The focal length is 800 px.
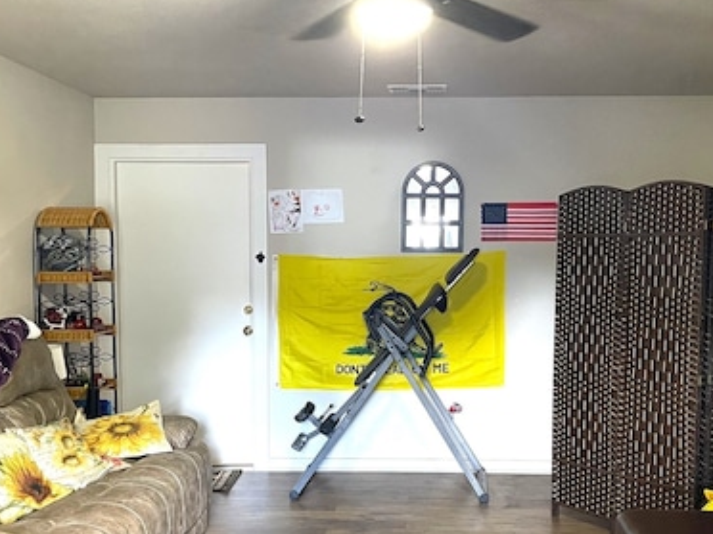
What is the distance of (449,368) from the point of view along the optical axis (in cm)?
501

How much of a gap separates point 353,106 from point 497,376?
6.33 ft

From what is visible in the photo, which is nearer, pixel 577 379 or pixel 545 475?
pixel 577 379

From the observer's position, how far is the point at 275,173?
512 centimetres

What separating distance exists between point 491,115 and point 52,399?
9.88 feet

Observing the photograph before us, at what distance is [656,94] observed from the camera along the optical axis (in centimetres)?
486

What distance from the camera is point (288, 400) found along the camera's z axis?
202 inches

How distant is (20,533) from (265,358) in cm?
245

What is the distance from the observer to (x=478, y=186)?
5.01 metres

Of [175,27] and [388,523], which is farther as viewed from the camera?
[388,523]

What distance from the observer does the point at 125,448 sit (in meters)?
3.65

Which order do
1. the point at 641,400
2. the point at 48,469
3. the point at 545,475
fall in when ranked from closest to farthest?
the point at 48,469
the point at 641,400
the point at 545,475

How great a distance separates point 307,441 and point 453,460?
96 centimetres

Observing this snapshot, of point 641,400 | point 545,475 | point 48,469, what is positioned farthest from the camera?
point 545,475

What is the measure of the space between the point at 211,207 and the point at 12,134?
1.30 m

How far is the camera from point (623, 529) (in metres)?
2.93

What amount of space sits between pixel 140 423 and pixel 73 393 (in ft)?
2.74

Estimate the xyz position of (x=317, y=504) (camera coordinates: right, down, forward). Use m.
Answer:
(-0.22, 1.35, 4.45)

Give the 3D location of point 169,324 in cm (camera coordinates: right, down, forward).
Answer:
(-121, 38, 521)

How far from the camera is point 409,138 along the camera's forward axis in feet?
16.6

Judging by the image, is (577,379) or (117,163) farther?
(117,163)

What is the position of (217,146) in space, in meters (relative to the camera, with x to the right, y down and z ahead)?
(-0.87, -0.75, 5.14)

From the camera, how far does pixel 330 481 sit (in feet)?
16.0
